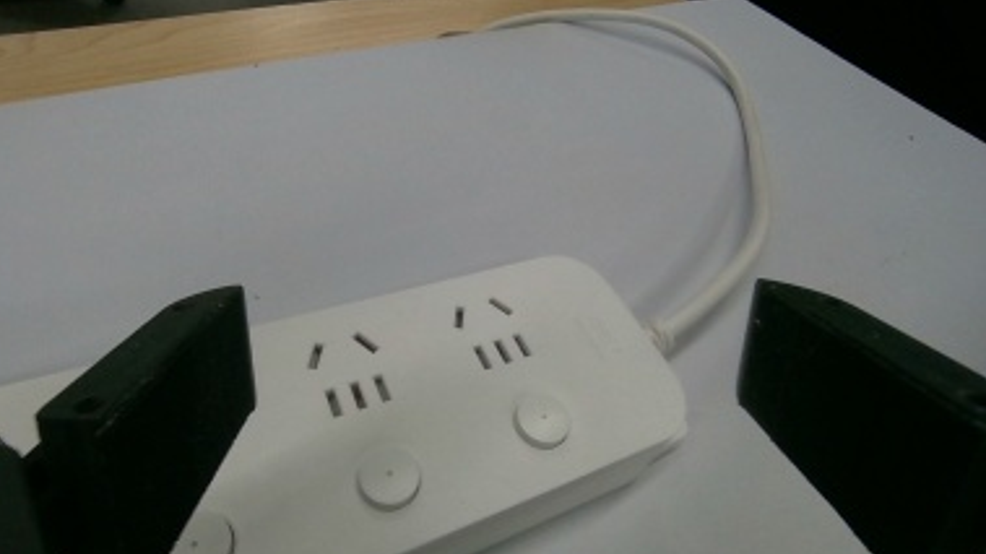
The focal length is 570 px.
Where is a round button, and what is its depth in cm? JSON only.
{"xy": [388, 474], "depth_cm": 12.9}
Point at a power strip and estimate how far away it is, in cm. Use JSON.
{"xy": [469, 399], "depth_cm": 14.6}
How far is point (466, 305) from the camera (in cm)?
16.6
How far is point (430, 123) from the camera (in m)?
0.275
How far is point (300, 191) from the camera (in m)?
0.231
